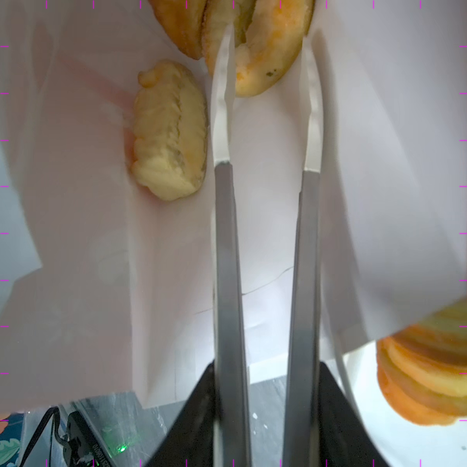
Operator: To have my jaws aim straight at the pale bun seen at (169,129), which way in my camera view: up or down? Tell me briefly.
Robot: Up, toward the pale bun seen at (169,129).
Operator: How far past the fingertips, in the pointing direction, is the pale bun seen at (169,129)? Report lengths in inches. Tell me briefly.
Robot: The pale bun seen at (169,129): 5 in.
